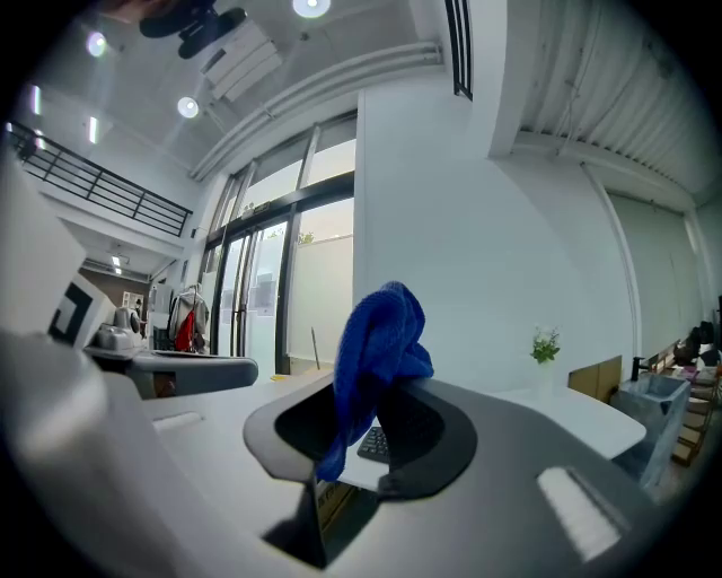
- the spot at pixel 416,137 camera depth: 1.25 meters
- distance from camera to the spot at pixel 491,287: 0.88 meters
- viewer distance to the spot at pixel 493,374: 0.77 meters
- the spot at pixel 261,204 depth from viewpoint: 2.26 meters
- closer to camera (the spot at pixel 230,241 vs the spot at pixel 432,279): the spot at pixel 432,279
